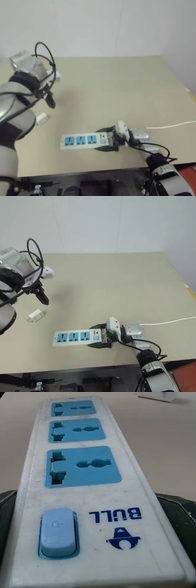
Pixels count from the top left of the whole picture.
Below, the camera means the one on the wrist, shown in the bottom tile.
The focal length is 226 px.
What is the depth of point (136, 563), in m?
0.06
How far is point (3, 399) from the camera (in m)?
0.34
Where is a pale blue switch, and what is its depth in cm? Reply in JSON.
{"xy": [58, 532], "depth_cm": 6.7}
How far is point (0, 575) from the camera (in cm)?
6.3
